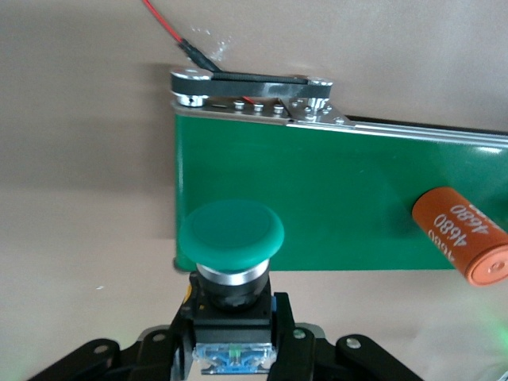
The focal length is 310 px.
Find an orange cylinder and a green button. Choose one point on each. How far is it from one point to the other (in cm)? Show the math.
Orange cylinder: at (466, 236), depth ~ 23.7 cm
Green button: at (228, 234), depth ~ 11.1 cm
Difference in the image plane ~ 17.4 cm
Depth difference = 23.7 - 11.1 = 12.6 cm
Distance = sqrt(difference in the image plane**2 + depth difference**2) = sqrt(17.4**2 + 12.6**2) = 21.5 cm
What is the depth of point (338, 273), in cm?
42.7
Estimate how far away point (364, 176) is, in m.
0.26
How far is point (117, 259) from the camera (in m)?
0.36
